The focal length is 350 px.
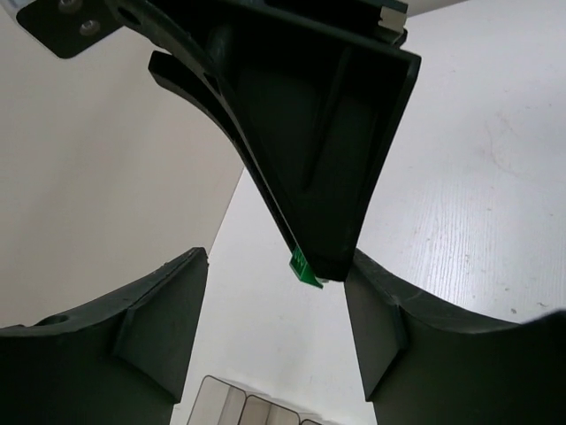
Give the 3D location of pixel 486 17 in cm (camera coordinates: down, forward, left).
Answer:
(-34.8, 59.5, -35.0)

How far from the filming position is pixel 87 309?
0.084m

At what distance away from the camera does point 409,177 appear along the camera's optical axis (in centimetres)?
51.9

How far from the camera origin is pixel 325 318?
47.9cm

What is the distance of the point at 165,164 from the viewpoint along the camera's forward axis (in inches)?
22.33

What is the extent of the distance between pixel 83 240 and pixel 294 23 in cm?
46.1

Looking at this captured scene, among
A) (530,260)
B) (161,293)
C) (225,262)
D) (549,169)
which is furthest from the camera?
(225,262)

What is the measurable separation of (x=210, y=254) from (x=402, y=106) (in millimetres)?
585

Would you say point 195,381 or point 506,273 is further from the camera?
point 195,381

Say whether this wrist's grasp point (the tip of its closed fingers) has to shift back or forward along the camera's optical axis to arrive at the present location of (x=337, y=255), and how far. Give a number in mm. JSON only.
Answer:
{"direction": "back", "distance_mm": 25}

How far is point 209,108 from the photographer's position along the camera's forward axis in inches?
5.85

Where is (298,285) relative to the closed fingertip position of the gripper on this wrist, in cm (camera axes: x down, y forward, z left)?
(8.7, 37.7, -2.5)

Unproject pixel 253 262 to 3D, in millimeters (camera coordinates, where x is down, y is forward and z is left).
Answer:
(77, 594, 55)

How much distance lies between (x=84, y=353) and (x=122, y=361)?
0.63 inches

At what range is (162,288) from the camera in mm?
101

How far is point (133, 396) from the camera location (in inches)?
3.27

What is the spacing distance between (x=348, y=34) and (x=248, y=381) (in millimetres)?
489

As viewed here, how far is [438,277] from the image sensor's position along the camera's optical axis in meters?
0.430

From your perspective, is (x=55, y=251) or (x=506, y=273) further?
(x=55, y=251)

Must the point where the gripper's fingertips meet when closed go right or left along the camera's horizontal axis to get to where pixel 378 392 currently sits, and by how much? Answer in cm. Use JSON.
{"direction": "right", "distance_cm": 3.1}

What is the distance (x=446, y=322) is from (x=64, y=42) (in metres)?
0.192

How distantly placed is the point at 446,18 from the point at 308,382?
0.678 meters

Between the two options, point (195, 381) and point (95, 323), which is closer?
point (95, 323)

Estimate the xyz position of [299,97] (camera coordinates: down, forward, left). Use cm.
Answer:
(-4.1, 11.8, -0.5)

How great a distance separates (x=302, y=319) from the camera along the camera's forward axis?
1.632 feet

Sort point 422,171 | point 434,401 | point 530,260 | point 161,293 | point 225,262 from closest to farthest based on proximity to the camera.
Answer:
point 434,401 < point 161,293 < point 530,260 < point 422,171 < point 225,262

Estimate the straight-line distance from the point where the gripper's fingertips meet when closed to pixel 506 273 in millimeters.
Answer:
360
